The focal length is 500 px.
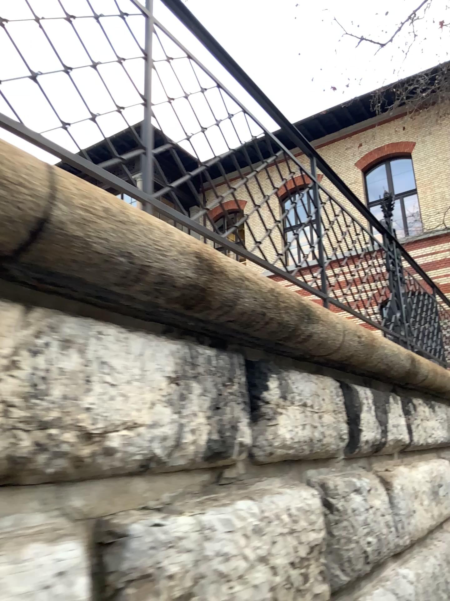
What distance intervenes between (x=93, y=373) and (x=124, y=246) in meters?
0.27

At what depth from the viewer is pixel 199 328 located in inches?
58.6

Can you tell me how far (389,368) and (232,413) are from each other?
139 centimetres

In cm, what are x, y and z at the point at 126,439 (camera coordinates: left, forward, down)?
(21, 107, 31)

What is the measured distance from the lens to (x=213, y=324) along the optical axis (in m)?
1.47

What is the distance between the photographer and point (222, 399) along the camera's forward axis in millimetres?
1415

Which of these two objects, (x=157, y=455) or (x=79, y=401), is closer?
(x=79, y=401)

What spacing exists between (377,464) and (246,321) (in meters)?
1.42

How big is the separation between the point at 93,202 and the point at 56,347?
0.29 metres

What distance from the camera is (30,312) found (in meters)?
0.94

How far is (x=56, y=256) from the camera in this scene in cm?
93

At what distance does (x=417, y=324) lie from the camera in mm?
3938

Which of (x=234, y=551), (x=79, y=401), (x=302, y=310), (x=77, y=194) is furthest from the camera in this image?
(x=302, y=310)

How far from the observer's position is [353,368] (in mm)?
2326

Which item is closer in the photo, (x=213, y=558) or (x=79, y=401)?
(x=79, y=401)

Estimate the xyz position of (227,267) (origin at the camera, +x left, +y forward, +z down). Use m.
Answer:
(-0.01, 1.31, -0.07)

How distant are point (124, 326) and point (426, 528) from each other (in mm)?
2413

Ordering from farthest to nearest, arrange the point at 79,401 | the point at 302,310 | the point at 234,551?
the point at 302,310, the point at 234,551, the point at 79,401

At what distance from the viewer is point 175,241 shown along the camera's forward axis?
1151mm

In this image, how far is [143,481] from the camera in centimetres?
117

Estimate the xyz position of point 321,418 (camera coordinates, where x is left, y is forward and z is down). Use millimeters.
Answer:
(-376, 1927, 479)

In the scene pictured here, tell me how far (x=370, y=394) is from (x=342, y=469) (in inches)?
20.1

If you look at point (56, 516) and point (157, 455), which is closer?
point (56, 516)
